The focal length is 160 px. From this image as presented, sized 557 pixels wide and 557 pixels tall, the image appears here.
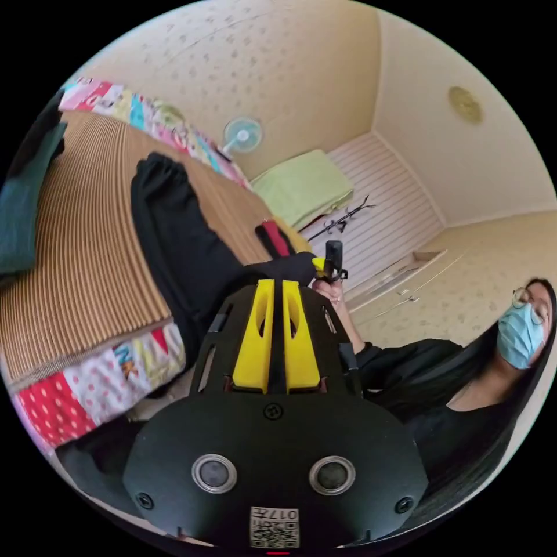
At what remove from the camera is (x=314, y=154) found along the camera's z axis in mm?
2155

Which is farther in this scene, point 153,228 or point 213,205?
point 213,205

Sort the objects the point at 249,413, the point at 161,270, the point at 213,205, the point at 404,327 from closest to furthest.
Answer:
1. the point at 249,413
2. the point at 161,270
3. the point at 213,205
4. the point at 404,327

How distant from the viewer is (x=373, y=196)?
238.5 centimetres

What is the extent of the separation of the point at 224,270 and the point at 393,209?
309.5 cm

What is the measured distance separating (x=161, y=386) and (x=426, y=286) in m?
2.107

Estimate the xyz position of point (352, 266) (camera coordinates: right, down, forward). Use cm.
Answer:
(122.9, -32.4, 271.1)

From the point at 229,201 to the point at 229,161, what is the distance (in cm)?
97.8

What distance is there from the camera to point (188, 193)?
18.52 inches

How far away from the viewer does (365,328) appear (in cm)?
140.2

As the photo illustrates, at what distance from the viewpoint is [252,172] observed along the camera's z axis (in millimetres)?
2116

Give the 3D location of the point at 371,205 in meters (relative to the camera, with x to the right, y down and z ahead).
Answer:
(1.562, -1.388, 2.421)

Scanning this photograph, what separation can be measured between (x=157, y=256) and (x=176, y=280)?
0.069 meters

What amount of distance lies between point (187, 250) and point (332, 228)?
2.555 m

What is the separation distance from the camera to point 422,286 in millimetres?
1397

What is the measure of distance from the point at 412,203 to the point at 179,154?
11.174 feet

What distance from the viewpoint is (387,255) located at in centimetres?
251.0

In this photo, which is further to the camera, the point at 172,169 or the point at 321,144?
the point at 321,144

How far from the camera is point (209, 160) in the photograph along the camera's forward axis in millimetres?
939

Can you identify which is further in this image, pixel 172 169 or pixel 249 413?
pixel 172 169

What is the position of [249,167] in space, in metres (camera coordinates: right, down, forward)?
(-0.474, -1.694, 1.992)

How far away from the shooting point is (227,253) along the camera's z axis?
1.777 feet

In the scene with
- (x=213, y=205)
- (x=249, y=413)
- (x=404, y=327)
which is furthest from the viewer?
(x=404, y=327)
